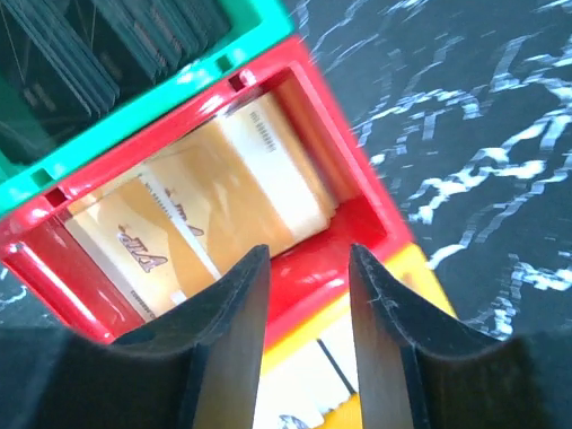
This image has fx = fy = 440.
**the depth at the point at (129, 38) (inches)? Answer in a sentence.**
Looking through the camera, the point at (129, 38) is about 9.2 in away.

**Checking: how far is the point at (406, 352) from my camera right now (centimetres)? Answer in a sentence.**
From the viewpoint of this photo, the point at (406, 352) is 6.8 cm away.

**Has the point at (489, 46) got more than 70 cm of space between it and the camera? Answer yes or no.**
No.

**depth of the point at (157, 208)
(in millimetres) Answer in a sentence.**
The point at (157, 208) appears at a camera distance of 260 mm.

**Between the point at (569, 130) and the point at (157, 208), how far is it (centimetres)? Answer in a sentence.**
The distance of the point at (157, 208) from the point at (569, 130) is about 31.0 cm.

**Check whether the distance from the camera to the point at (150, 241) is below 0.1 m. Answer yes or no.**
No.

